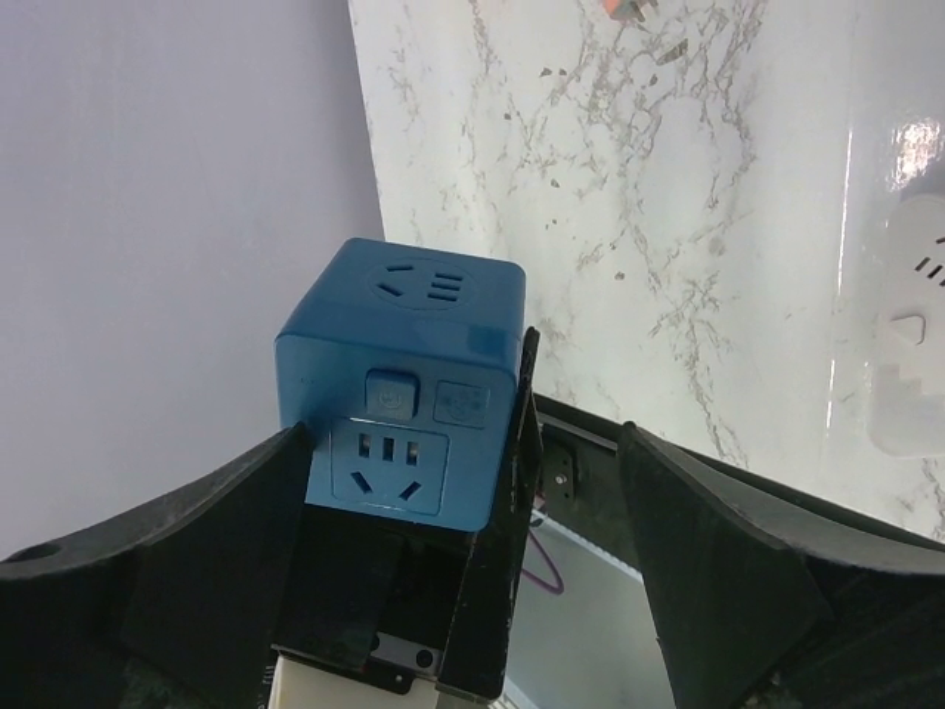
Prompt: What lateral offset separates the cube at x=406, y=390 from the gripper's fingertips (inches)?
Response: 0.5 inches to the left.

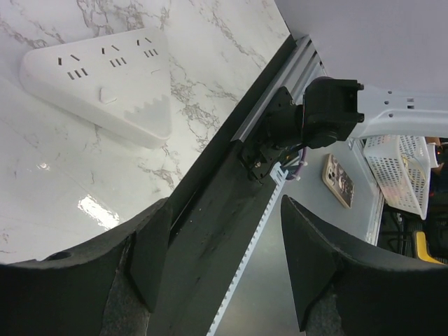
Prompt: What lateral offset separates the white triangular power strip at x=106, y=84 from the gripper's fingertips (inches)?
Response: 4.3 inches to the left.

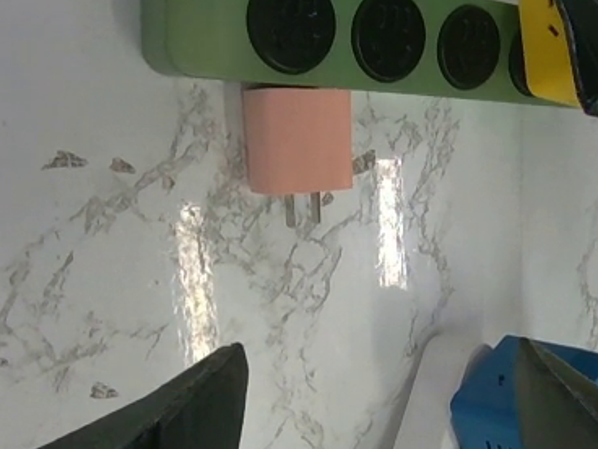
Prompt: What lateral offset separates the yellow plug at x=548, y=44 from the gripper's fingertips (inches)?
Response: 2.8 inches to the right.

